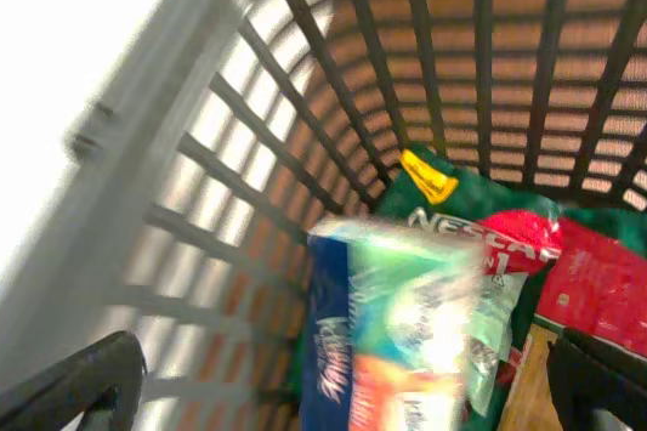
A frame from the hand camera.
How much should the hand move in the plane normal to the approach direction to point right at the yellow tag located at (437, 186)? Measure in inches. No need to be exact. 3 in to the right and 2 in down.
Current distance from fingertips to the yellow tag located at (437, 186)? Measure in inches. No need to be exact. 10 in.
